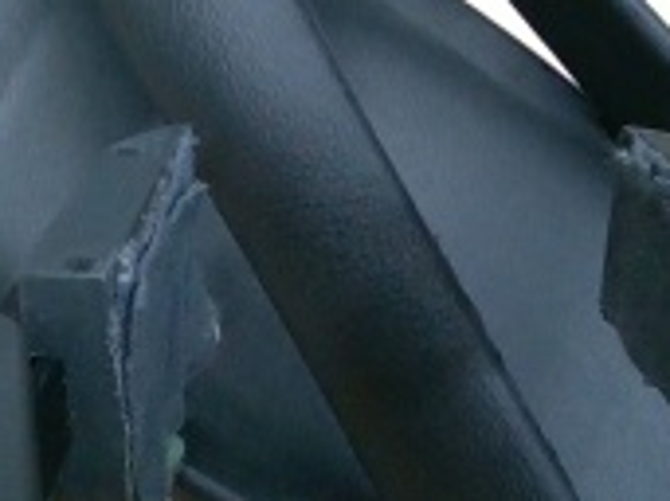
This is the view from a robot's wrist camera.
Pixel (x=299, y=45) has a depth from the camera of 11.0 centimeters.
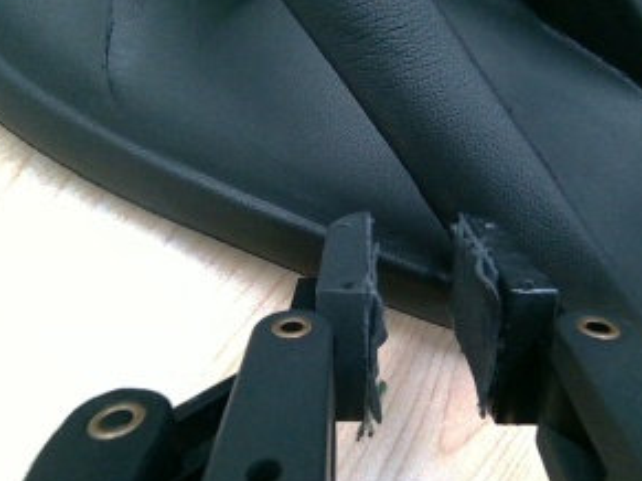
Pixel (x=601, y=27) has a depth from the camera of 17.7 centimeters.
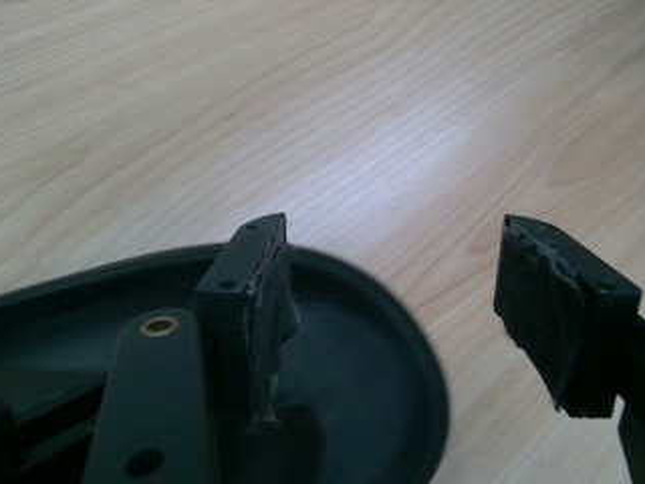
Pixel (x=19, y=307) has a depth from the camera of 15.2 centimeters.
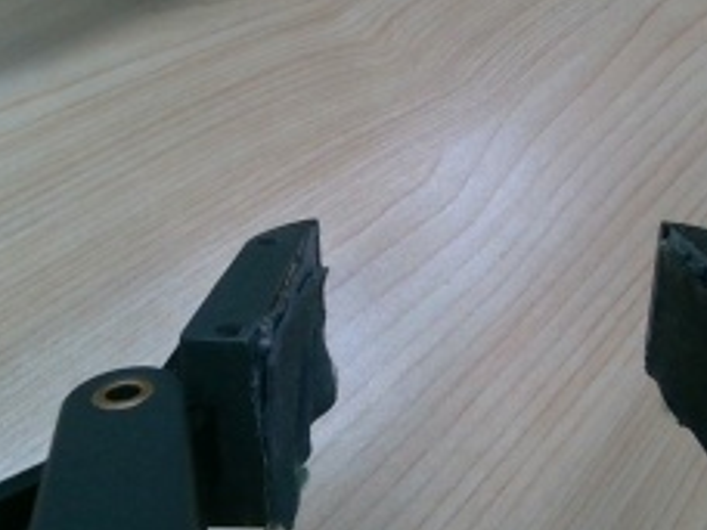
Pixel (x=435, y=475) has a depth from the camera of 15.8 centimeters.
